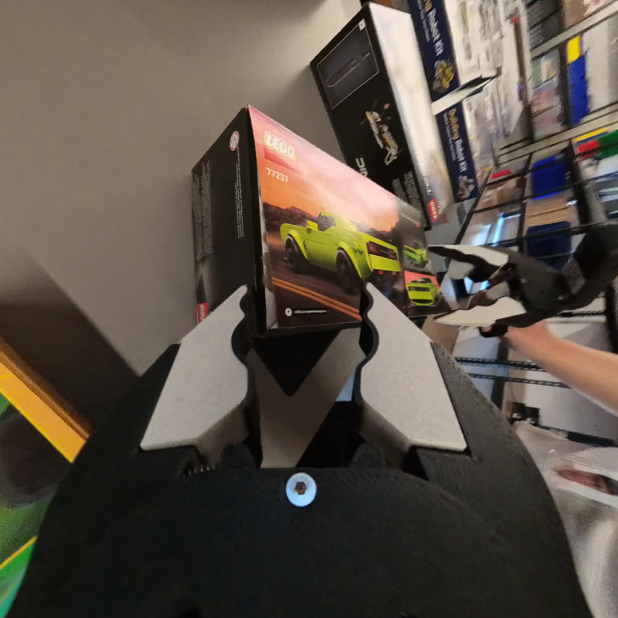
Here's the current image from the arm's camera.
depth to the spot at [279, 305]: 5.7 inches.
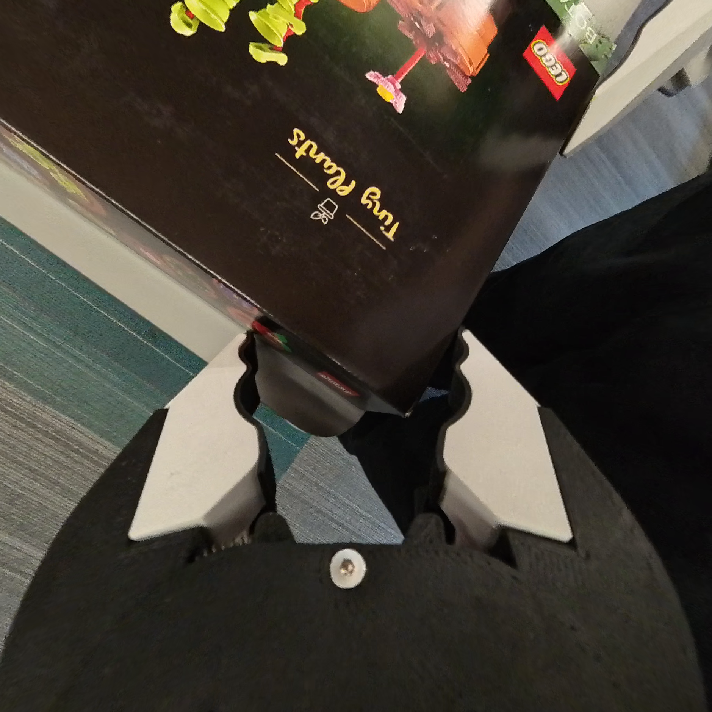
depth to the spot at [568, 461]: 2.8 inches.
